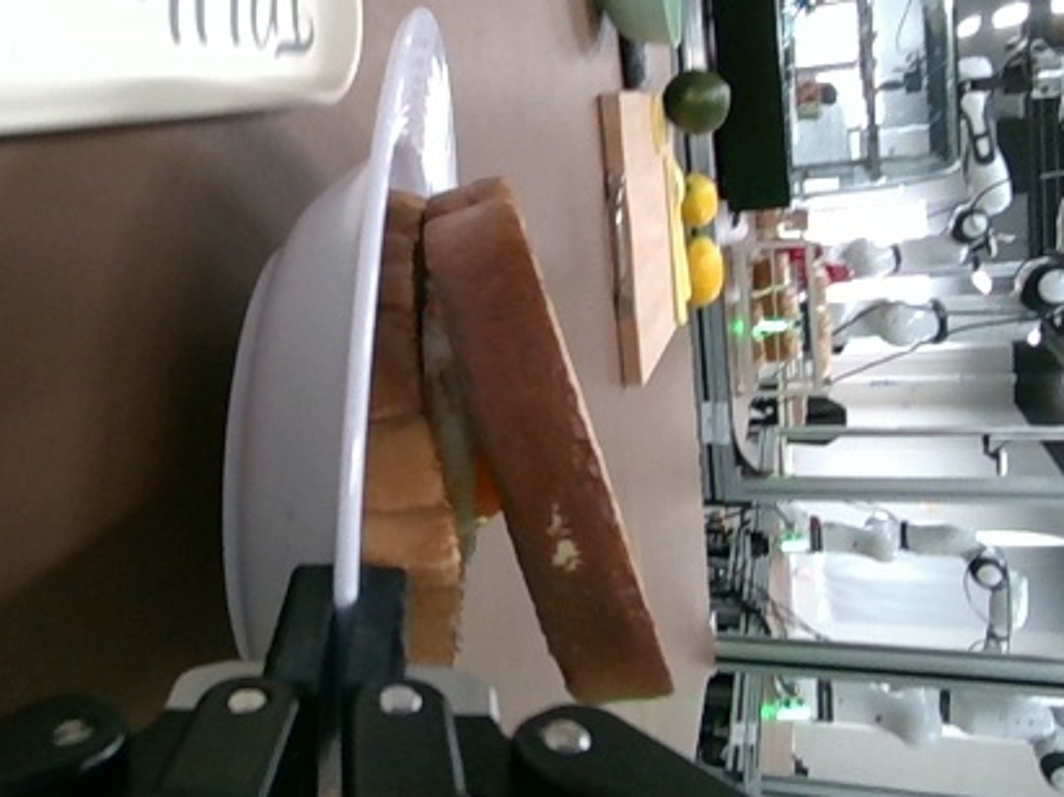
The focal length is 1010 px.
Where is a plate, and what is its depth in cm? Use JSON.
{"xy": [293, 448], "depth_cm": 16.7}
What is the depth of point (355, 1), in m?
0.318
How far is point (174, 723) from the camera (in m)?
0.120
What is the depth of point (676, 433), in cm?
110.2
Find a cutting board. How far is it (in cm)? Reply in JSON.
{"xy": [645, 190], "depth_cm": 88.0}
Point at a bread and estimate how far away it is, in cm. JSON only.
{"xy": [485, 283], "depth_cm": 17.6}
